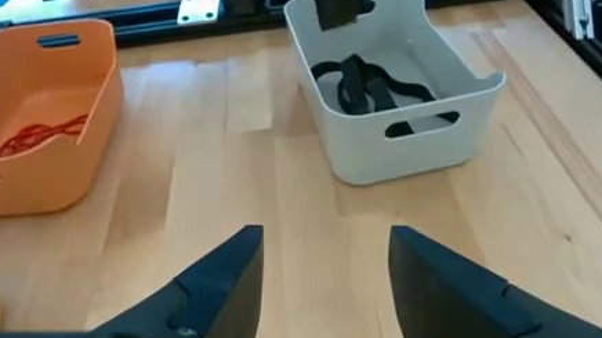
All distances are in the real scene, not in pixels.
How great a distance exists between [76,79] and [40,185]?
0.596ft

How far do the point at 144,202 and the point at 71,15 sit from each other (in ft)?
1.325

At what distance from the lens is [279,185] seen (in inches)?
14.88

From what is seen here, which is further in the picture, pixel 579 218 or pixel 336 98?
pixel 336 98

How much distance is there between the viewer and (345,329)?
288 millimetres

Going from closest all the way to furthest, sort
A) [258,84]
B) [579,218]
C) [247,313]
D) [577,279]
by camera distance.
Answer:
[247,313] → [577,279] → [579,218] → [258,84]

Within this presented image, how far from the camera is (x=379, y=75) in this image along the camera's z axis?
45.1 cm

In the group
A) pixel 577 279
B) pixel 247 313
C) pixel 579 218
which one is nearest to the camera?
pixel 247 313

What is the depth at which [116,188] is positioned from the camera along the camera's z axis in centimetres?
39.0

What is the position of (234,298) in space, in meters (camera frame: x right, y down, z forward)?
(-0.010, 0.020, 0.069)

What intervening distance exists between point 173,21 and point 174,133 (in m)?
0.194

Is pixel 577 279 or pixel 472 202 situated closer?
pixel 577 279

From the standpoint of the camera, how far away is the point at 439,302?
0.079m

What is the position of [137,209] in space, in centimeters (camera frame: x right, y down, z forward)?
(-13.8, 3.4, 37.3)

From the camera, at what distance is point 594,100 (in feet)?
1.387

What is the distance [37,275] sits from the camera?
334 millimetres

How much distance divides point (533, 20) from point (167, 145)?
43.9 centimetres

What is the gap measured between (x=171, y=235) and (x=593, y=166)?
344 millimetres

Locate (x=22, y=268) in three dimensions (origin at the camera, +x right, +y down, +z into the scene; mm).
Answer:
(-216, 77, 339)

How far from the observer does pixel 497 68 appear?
46.8 cm

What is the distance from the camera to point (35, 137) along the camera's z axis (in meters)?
0.441

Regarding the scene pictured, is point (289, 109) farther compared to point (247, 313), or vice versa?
point (289, 109)

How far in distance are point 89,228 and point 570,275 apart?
0.361 meters
